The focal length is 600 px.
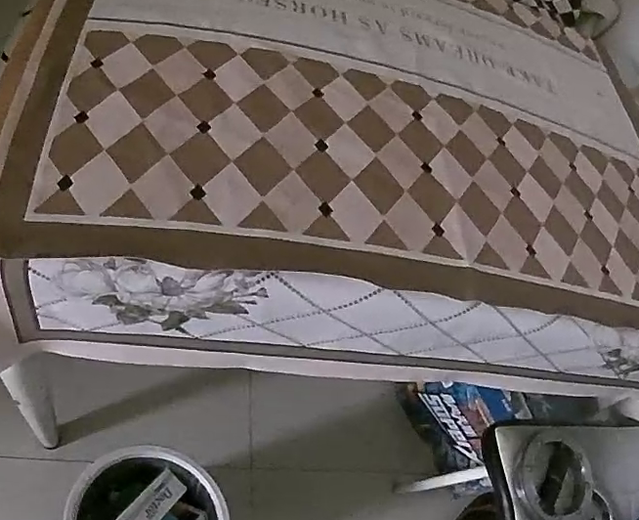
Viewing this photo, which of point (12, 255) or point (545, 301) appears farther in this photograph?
point (545, 301)

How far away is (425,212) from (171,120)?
0.893 ft

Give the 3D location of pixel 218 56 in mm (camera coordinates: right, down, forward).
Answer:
(-115, -236, 648)

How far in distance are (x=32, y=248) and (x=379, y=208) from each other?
326 mm

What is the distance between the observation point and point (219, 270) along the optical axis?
1.621 feet

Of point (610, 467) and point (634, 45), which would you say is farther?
point (634, 45)

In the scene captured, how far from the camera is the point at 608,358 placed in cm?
65.9

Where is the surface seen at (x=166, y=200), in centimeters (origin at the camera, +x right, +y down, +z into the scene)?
(-13.3, -5.7, 51.7)

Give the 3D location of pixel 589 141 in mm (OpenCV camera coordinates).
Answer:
(397, -203, 840)

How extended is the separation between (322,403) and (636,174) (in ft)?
2.640

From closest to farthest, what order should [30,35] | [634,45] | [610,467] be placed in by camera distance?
[30,35]
[610,467]
[634,45]

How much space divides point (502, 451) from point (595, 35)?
1.197m

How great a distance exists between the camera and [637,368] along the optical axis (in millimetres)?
685

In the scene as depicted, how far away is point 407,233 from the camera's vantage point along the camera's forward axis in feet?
1.935

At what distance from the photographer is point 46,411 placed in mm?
859

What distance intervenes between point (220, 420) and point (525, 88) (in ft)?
2.805

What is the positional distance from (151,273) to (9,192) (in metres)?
0.154

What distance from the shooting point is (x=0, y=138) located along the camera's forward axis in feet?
1.633

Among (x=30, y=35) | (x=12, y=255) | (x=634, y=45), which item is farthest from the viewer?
(x=634, y=45)

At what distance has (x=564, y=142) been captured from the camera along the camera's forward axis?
80.2 centimetres

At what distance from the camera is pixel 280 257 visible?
521 millimetres

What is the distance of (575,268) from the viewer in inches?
26.07
